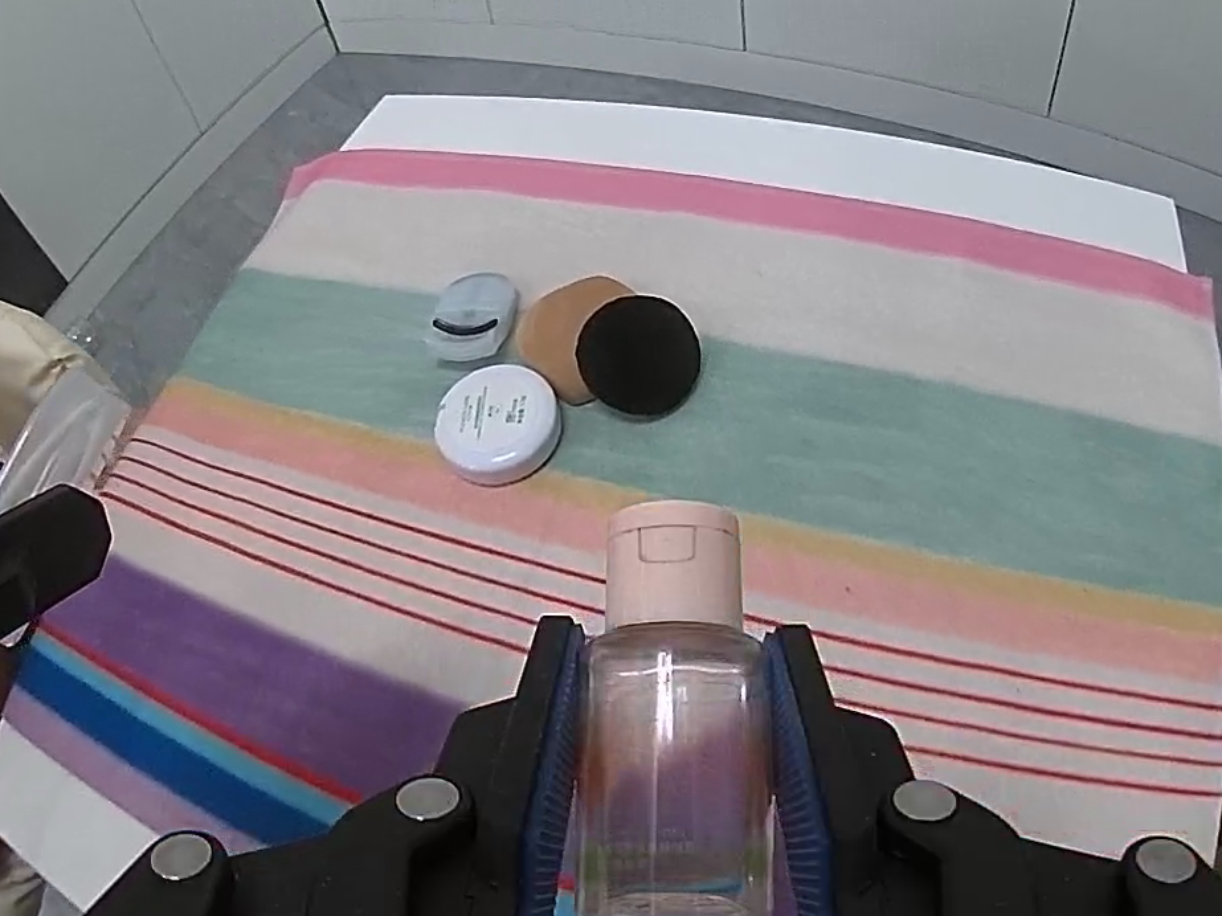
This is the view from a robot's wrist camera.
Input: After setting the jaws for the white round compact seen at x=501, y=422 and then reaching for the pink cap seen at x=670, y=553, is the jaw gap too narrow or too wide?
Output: Too wide
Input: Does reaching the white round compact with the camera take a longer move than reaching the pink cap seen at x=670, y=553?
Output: Yes
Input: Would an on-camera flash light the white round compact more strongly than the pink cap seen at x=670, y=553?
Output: No
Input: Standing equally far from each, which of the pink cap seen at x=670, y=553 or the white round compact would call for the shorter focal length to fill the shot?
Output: The white round compact
